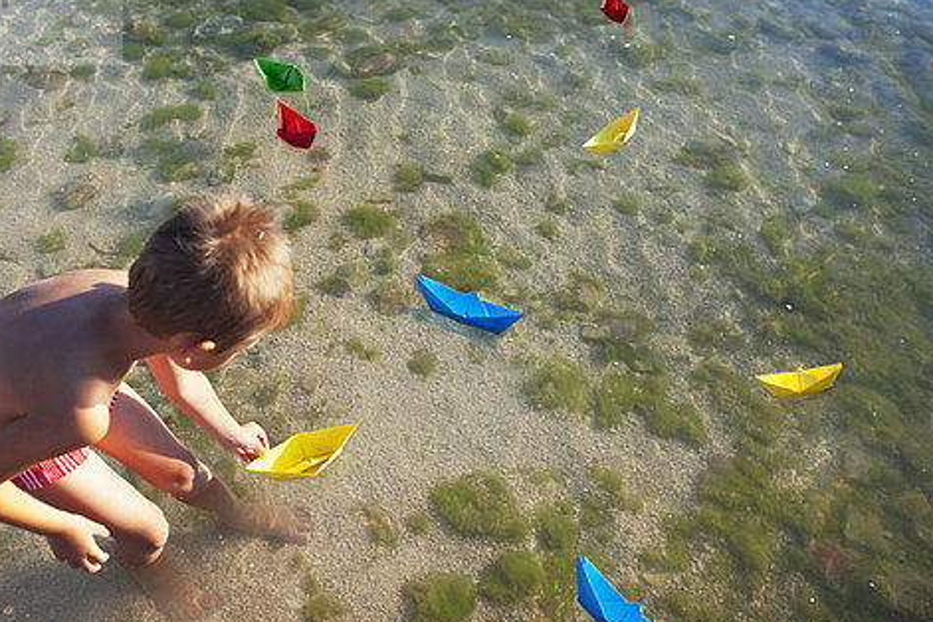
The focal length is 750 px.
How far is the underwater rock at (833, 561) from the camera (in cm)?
305.9
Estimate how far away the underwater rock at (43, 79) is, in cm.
548.0
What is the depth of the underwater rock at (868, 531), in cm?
316.0
